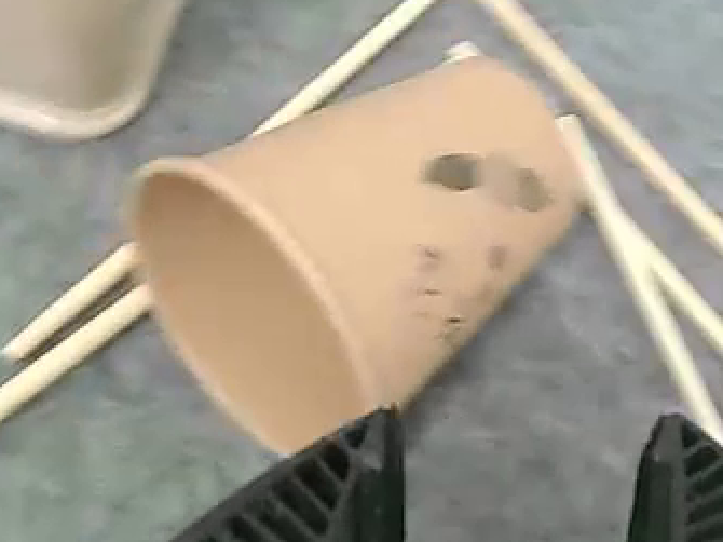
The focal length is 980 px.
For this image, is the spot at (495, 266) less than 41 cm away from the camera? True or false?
true

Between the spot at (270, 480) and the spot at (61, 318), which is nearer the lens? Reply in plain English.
Should be the spot at (270, 480).

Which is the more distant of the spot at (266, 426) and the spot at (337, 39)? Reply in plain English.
the spot at (337, 39)

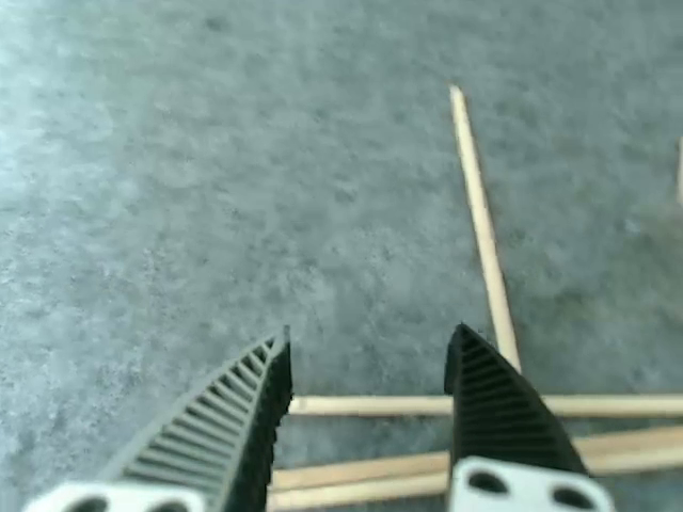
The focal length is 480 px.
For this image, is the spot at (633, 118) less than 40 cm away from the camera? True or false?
true

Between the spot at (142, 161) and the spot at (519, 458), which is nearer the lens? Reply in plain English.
Should be the spot at (519, 458).

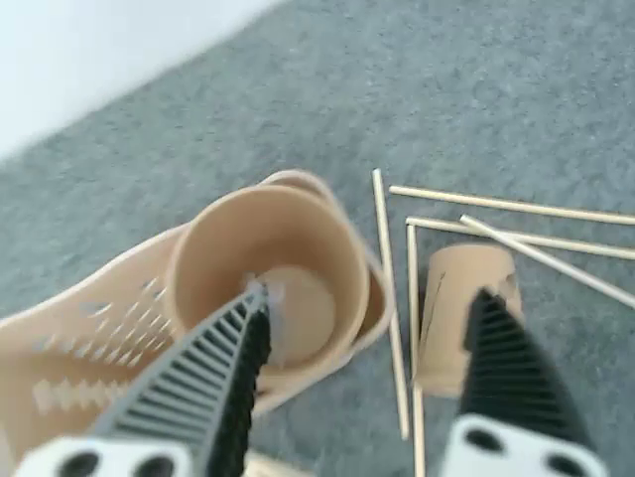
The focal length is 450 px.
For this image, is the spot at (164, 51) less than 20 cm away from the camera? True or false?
false

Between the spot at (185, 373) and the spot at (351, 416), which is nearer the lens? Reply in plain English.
Should be the spot at (185, 373).

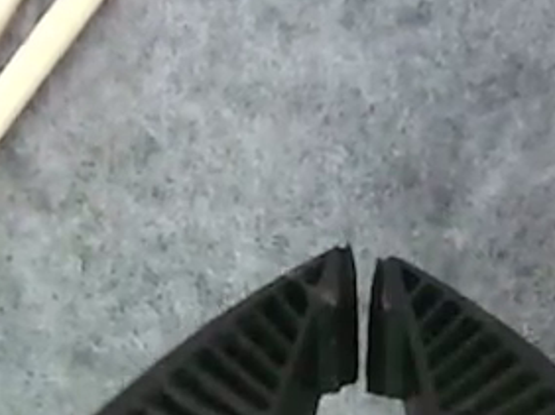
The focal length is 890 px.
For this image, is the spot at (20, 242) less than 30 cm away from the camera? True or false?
true

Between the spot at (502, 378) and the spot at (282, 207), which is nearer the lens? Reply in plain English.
Should be the spot at (502, 378).

